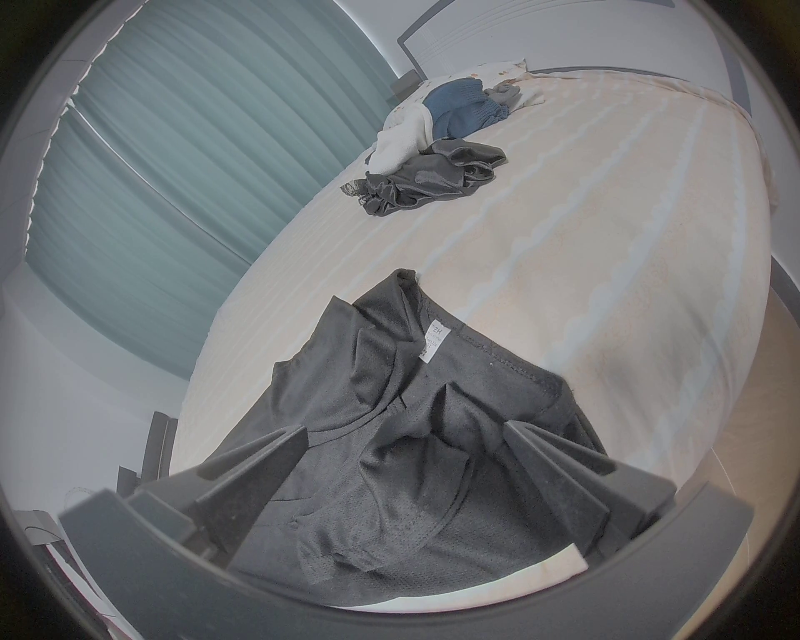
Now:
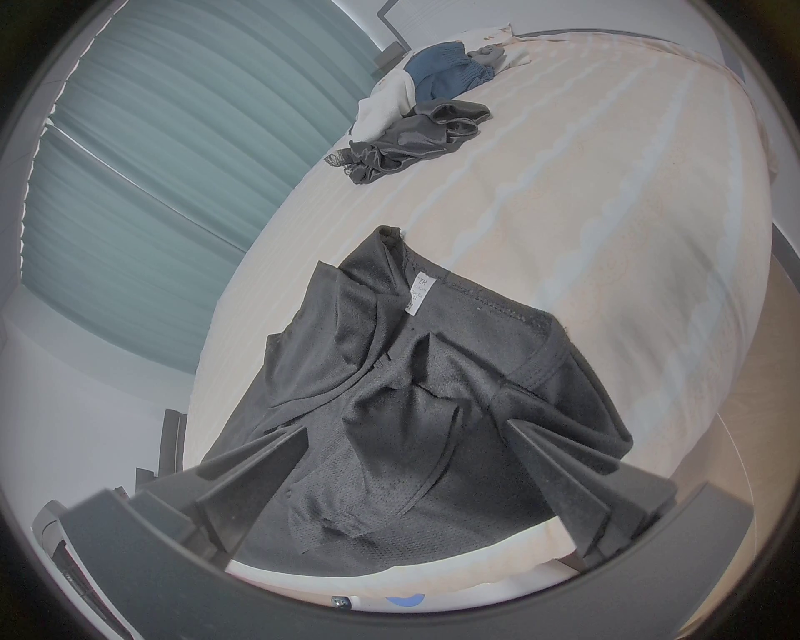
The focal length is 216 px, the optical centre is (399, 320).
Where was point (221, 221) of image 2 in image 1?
[228, 230]
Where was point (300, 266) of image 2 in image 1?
[309, 290]
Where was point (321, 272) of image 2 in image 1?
[335, 307]
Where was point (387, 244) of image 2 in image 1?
[403, 287]
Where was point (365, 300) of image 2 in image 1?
[385, 347]
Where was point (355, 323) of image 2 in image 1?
[373, 367]
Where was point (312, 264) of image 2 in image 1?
[324, 293]
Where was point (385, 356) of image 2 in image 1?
[399, 400]
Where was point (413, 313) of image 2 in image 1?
[426, 360]
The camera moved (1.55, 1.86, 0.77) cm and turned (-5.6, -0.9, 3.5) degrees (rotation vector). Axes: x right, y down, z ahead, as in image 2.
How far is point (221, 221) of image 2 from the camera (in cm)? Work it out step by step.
Same point in image 1: (228, 230)
Lens distortion: too large to triangulate
Depth by eye ≈ 116.2 cm
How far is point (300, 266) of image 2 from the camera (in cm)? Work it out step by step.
Same point in image 1: (309, 290)
Lens distortion: small
With the camera's turn undone = (309, 290) rotated by (5.6, 0.9, -3.5) degrees = (309, 274)
Disparity in x = 309 − 300 = 9 px, too small to triangulate
Depth by eye ≈ 34.2 cm
